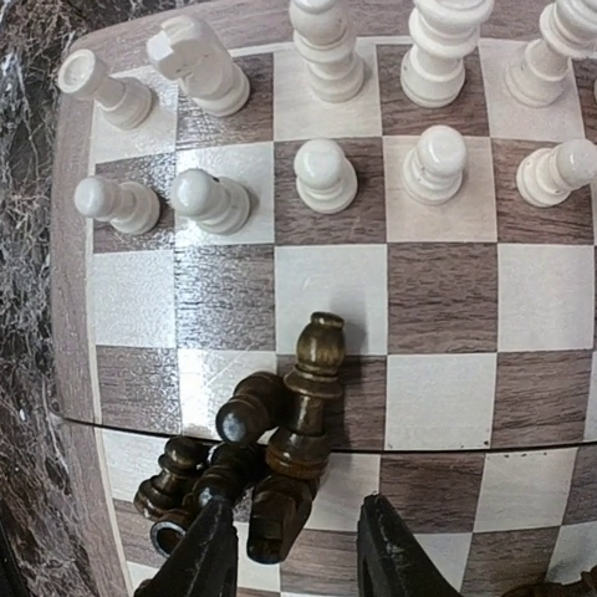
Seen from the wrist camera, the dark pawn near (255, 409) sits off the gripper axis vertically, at 2.2 centimeters up.
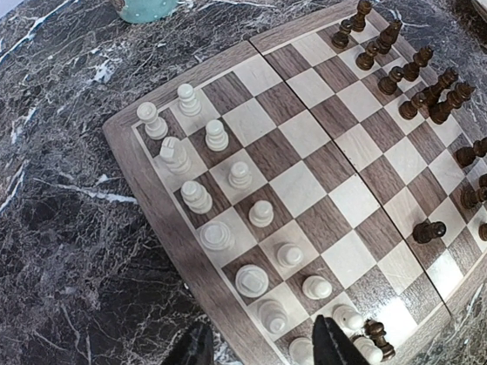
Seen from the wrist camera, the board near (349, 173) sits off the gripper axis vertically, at 0.2 centimeters up.
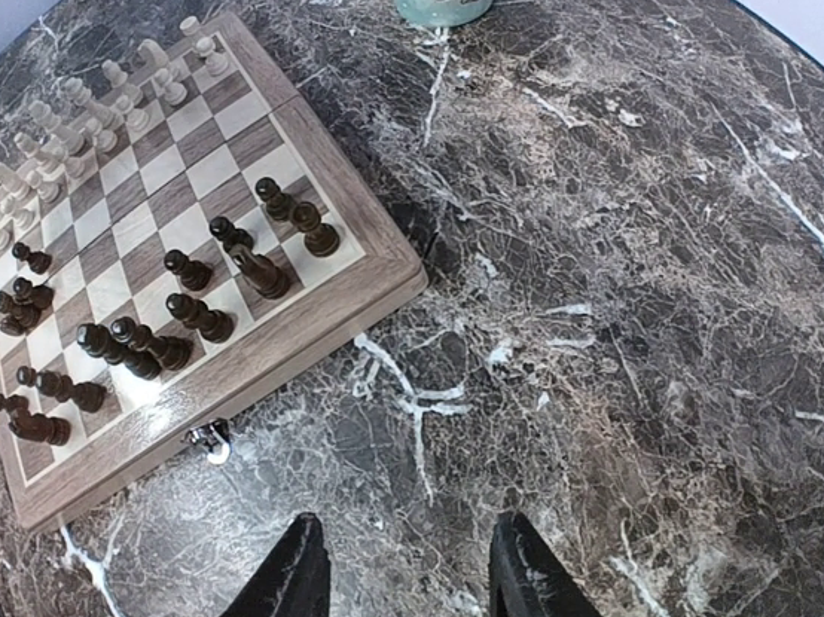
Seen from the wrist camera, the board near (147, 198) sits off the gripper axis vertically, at 0.7 centimeters up.
